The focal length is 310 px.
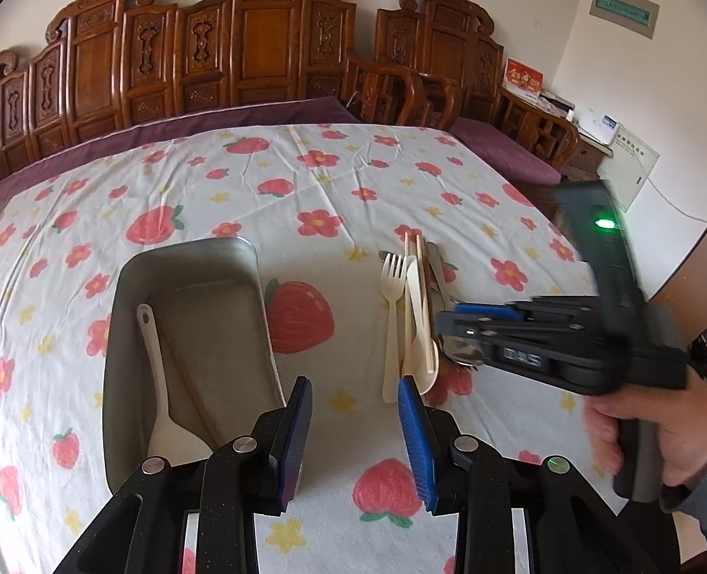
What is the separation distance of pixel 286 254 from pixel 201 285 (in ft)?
0.311

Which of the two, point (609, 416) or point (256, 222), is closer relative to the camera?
point (609, 416)

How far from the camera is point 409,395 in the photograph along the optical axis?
106 mm

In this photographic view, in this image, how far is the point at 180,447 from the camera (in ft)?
0.535

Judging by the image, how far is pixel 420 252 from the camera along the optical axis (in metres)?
0.349

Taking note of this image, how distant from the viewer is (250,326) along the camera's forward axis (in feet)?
0.847

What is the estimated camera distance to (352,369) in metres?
0.246

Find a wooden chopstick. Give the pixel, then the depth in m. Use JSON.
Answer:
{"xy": [194, 394], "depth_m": 0.208}

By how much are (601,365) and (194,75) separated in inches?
52.42

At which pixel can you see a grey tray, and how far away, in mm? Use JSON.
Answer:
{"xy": [189, 267], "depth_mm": 257}

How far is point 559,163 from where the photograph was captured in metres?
1.065

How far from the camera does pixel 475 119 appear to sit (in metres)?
1.340

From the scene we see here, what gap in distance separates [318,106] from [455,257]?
94.4 centimetres

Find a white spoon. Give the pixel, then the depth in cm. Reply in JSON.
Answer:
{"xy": [161, 384], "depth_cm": 20.1}

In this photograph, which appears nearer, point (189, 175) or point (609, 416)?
point (609, 416)

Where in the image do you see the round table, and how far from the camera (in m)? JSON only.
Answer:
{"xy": [357, 165], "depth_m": 0.485}

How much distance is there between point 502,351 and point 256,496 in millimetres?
141

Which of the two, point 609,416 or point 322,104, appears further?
point 322,104

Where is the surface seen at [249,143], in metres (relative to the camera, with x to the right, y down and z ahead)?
(-0.188, -0.264, 0.506)

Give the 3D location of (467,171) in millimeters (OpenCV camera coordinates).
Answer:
(222, -229, 557)

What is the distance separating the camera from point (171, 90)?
858 mm
